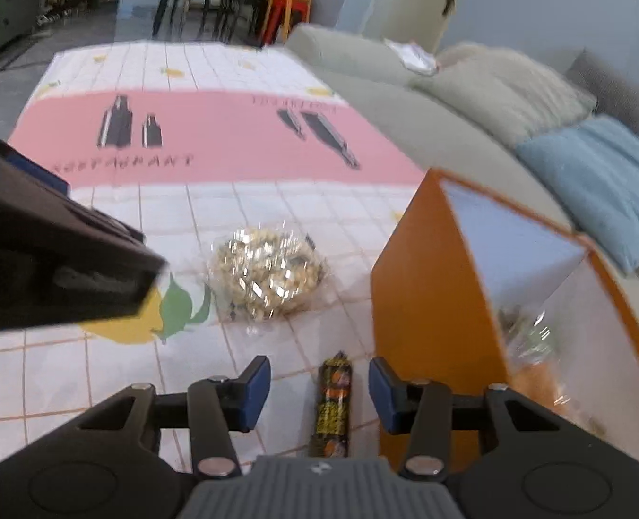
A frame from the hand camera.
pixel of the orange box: (426, 293)
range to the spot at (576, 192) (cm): 64.1
